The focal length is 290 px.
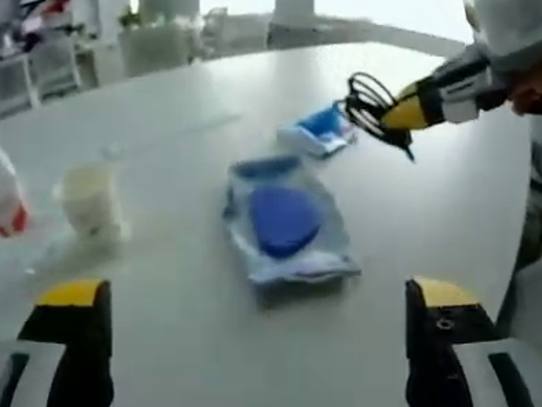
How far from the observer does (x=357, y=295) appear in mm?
259

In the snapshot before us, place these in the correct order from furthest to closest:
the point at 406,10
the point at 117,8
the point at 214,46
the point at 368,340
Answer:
the point at 117,8 > the point at 214,46 > the point at 406,10 > the point at 368,340

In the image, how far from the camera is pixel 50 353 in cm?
18.1

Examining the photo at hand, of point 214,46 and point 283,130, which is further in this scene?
point 214,46

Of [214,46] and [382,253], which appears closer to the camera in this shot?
[382,253]

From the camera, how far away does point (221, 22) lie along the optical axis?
2.400 metres

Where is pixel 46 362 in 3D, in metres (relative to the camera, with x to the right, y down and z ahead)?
(-0.192, 0.152, 0.174)

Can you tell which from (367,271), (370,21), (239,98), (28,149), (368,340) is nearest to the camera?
(368,340)

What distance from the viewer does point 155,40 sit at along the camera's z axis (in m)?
1.599

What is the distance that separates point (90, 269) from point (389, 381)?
11.91 inches

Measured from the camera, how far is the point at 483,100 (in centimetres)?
18.7

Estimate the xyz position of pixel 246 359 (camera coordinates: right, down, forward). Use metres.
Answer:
(-0.018, 0.126, 0.211)

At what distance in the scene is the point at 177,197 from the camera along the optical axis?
0.373 m

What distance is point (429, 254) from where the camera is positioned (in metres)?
0.294

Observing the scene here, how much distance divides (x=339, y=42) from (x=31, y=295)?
2635mm

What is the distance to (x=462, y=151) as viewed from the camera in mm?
489

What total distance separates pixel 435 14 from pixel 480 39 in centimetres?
220.2

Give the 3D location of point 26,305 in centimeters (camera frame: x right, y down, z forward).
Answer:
(-24.8, 12.0, 21.3)

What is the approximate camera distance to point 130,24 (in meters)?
2.685

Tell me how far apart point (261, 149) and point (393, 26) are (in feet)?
7.176

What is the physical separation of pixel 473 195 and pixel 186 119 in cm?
56.5

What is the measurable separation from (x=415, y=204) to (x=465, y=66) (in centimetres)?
20.1

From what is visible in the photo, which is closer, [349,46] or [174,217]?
[174,217]
